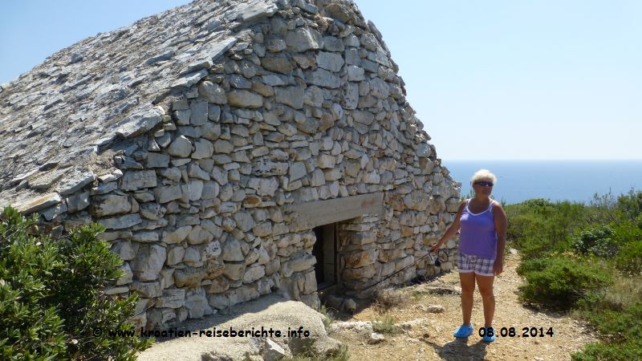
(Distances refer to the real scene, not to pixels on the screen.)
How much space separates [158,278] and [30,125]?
324 cm

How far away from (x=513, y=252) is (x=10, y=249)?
29.9 feet

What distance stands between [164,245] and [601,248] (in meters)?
7.40

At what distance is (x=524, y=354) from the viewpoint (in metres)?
5.04

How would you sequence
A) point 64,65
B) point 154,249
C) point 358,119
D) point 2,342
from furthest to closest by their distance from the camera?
1. point 64,65
2. point 358,119
3. point 154,249
4. point 2,342

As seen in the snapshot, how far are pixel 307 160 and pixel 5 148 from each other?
359cm

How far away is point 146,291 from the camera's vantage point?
434 cm

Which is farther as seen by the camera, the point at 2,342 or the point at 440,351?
the point at 440,351

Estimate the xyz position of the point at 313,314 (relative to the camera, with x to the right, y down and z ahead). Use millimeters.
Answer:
(-79, 1382, 5070)

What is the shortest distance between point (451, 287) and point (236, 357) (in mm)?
4173

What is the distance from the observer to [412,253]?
784 cm

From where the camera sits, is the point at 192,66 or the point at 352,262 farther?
the point at 352,262

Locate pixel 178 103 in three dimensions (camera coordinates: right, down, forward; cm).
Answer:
(-138, -74, 473)

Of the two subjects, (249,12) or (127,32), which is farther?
(127,32)

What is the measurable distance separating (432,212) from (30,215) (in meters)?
6.00

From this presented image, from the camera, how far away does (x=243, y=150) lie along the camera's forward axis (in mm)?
5273

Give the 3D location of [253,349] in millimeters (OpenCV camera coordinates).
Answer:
(-595, 1501, 4355)

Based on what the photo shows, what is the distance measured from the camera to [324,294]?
684 centimetres

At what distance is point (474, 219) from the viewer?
4.89 meters

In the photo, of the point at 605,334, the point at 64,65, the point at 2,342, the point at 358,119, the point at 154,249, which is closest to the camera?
the point at 2,342

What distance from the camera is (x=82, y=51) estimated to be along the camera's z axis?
8273 millimetres

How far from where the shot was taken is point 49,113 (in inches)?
248

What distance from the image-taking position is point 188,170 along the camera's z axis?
4766 millimetres
